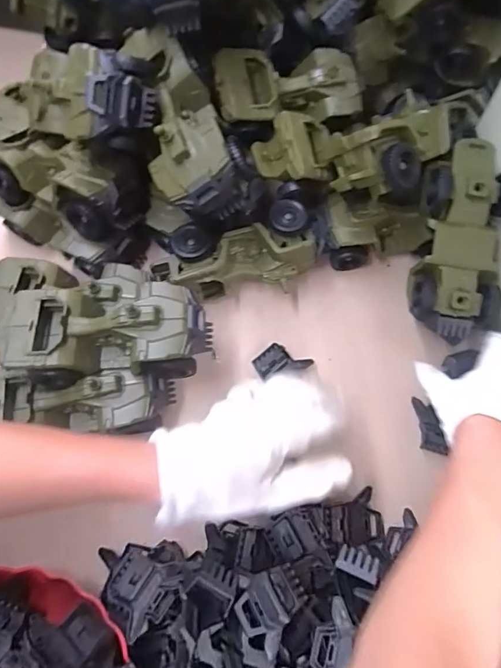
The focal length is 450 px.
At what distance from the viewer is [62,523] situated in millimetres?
461

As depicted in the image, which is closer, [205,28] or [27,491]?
[27,491]

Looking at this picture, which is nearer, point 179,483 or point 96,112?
point 179,483

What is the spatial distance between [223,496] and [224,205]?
0.27m

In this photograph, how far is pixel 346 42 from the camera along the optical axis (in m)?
0.51

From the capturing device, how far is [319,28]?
0.49 m

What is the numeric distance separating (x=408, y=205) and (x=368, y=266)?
87mm

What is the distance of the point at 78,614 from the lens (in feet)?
1.31

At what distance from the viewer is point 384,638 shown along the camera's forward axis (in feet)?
0.80

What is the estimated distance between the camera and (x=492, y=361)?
0.41m

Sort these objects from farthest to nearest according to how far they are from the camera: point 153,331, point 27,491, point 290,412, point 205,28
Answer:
point 205,28 → point 153,331 → point 290,412 → point 27,491

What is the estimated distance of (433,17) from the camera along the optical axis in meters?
0.46

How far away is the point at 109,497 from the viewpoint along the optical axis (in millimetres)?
326

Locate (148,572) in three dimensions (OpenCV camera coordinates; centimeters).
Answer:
(-9.0, 21.1, 41.6)

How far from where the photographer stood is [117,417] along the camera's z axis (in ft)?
1.44

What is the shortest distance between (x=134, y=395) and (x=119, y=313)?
3.53 inches

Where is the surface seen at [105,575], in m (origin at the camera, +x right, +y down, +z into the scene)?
(-0.134, 0.224, 0.437)

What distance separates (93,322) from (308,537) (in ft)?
0.92

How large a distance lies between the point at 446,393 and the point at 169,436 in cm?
24.8

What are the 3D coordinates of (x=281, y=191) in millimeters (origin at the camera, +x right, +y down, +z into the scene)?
(35, -161, 494)

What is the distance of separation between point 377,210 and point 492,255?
5.10 inches

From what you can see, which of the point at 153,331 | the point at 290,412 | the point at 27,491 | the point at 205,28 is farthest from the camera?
the point at 205,28

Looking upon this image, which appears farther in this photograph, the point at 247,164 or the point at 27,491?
the point at 247,164
